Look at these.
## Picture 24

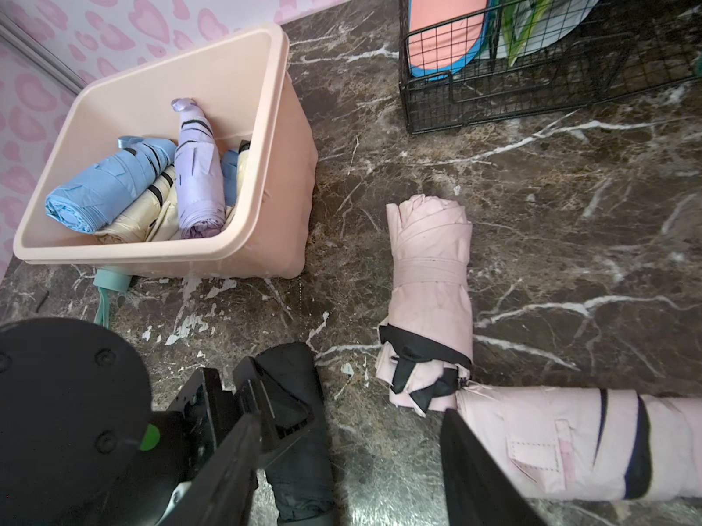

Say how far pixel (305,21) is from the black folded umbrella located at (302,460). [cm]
58.9
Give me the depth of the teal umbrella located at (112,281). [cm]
39.7
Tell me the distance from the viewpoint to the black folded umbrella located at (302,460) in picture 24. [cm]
24.6
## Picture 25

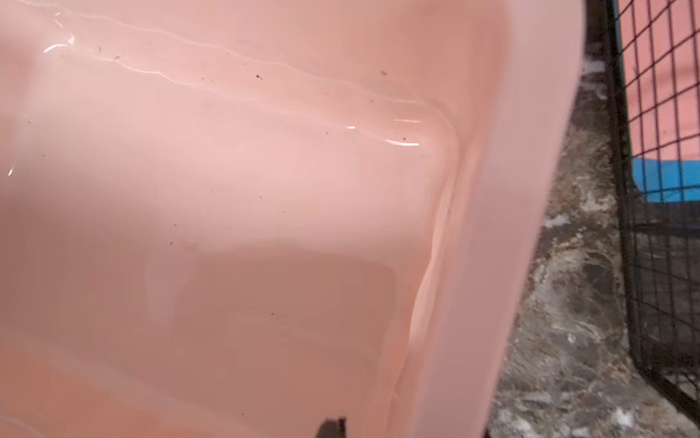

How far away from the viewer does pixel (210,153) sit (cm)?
20.5
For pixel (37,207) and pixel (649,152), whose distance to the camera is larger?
pixel (37,207)
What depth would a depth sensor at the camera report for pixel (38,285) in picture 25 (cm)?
23.4
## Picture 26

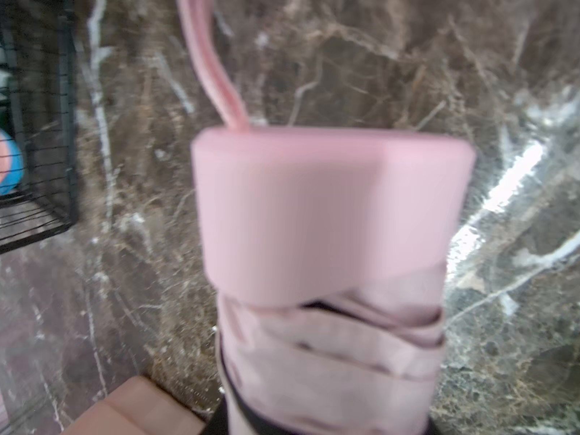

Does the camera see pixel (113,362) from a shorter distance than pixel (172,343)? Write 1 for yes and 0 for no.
0
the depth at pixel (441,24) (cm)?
11.1
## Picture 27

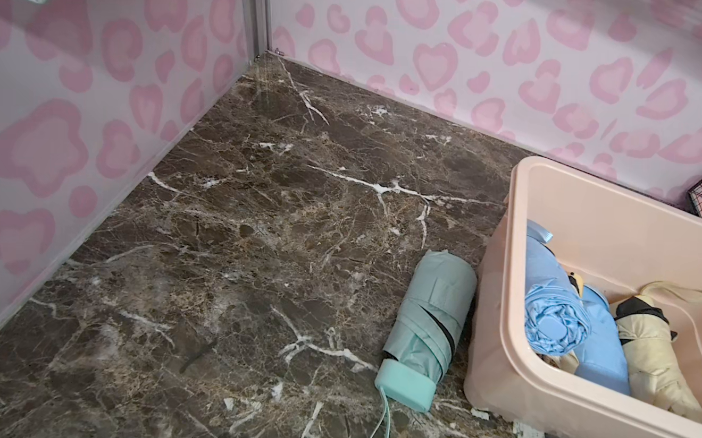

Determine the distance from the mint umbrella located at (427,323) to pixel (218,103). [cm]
41.7
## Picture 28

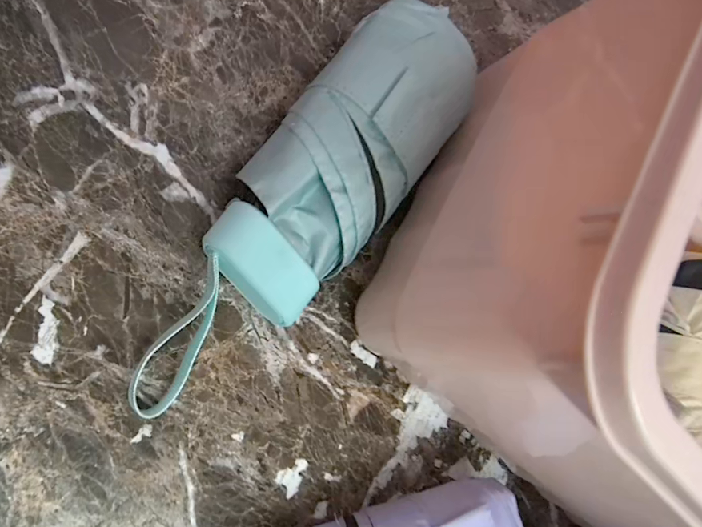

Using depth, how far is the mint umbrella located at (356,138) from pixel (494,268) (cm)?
8.0
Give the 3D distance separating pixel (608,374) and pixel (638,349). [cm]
0.9
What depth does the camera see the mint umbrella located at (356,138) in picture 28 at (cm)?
24.7
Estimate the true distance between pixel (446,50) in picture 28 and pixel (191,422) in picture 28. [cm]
20.2
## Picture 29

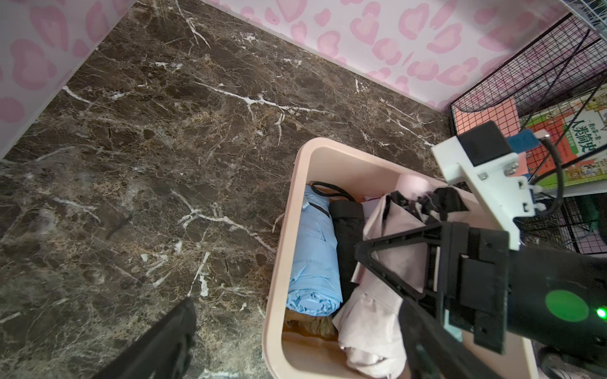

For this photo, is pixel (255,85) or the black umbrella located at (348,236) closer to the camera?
black umbrella located at (348,236)
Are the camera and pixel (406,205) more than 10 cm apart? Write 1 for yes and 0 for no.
1
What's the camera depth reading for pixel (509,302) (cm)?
12.4
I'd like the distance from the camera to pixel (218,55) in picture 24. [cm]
29.3
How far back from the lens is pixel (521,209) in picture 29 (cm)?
14.9
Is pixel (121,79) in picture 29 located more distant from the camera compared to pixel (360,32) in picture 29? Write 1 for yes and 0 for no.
0
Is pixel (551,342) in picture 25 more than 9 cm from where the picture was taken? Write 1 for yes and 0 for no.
1
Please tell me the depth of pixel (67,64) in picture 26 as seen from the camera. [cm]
20.5
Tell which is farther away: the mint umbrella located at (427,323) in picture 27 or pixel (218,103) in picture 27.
pixel (218,103) in picture 27
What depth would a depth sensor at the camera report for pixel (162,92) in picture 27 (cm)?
49.8
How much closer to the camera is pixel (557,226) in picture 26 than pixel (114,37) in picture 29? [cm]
25.2
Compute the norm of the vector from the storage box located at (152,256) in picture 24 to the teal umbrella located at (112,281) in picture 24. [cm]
25.9
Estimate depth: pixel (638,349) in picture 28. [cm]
15.7
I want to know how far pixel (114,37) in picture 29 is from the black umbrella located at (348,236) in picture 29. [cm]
49.7
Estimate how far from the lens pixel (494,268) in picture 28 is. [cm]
20.9
